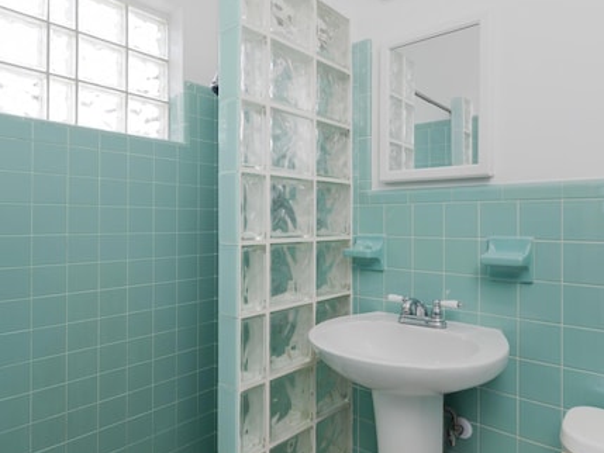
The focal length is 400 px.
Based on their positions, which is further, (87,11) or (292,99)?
(87,11)

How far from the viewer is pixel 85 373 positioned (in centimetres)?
161

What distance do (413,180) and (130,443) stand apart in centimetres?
157

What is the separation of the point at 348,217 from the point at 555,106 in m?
0.78

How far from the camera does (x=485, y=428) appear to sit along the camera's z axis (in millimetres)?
1199

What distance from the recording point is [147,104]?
1927 millimetres

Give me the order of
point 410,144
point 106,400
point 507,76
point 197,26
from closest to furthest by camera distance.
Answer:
point 507,76 < point 410,144 < point 106,400 < point 197,26

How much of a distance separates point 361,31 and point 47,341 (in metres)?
1.62

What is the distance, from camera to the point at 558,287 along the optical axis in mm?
1063

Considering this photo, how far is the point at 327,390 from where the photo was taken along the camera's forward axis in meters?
1.47

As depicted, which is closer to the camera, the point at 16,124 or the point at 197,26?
the point at 16,124

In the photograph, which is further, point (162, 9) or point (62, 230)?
point (162, 9)

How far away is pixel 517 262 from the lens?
3.50 ft

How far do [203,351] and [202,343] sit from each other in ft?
0.12

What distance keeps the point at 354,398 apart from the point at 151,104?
1.59 m

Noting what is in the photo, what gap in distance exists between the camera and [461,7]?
1262mm

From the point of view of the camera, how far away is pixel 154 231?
5.95ft

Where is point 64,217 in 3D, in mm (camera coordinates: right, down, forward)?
(-861, -33, 1550)

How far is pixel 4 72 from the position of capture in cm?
156

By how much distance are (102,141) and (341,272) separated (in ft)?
3.49

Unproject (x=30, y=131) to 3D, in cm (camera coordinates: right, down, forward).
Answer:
(-93, -33, 147)

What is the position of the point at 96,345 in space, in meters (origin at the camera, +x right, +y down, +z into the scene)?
(-0.79, 0.47, 1.64)

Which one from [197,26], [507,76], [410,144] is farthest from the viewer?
[197,26]
